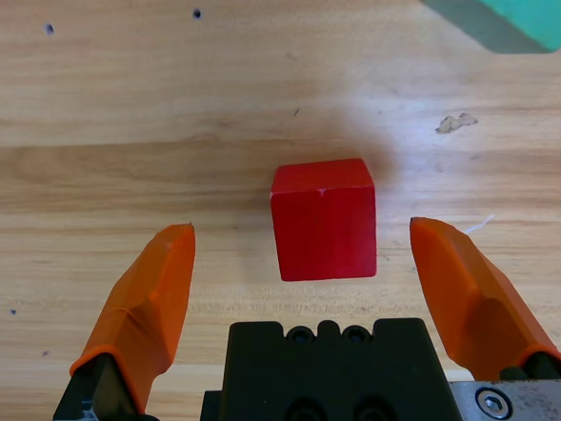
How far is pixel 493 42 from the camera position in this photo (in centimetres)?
14.4

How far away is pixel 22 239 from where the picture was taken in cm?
20.7

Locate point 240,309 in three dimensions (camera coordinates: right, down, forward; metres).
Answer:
(-0.023, 0.057, 0.214)

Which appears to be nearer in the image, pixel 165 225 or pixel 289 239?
pixel 289 239

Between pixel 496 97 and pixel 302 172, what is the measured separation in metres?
0.090

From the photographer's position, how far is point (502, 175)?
0.571 ft

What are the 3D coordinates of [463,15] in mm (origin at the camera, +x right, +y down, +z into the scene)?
(67, -72, 137)

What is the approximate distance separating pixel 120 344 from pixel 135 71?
128 mm

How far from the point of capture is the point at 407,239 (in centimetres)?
19.0

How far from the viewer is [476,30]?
0.143 m

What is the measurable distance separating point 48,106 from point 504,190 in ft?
0.725

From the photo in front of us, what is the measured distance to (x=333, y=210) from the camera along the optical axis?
142 millimetres

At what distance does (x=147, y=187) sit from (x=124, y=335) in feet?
0.371

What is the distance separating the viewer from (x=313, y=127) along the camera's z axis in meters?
0.172

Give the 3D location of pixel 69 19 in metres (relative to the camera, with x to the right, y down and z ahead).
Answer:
(-0.092, -0.083, 0.162)

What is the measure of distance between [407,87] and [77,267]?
19.7cm

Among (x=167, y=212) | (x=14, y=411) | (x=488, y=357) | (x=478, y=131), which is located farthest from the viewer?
(x=14, y=411)

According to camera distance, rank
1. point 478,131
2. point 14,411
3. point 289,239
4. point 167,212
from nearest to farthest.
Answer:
point 289,239
point 478,131
point 167,212
point 14,411

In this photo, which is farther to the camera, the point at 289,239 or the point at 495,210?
the point at 495,210

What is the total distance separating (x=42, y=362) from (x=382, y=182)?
24.2 cm

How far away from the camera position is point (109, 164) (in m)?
0.187

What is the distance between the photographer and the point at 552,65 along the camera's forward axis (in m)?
0.155

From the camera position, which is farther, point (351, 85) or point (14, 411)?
point (14, 411)
